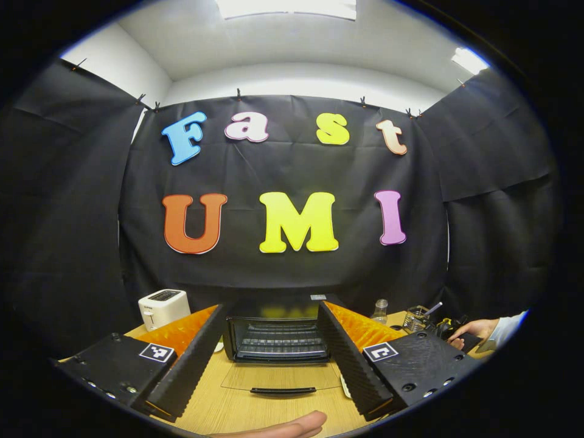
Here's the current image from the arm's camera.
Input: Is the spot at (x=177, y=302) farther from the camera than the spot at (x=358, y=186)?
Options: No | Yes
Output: No
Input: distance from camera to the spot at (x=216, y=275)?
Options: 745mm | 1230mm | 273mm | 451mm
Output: 745mm
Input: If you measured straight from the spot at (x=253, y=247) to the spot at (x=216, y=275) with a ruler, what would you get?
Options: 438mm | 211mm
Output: 211mm
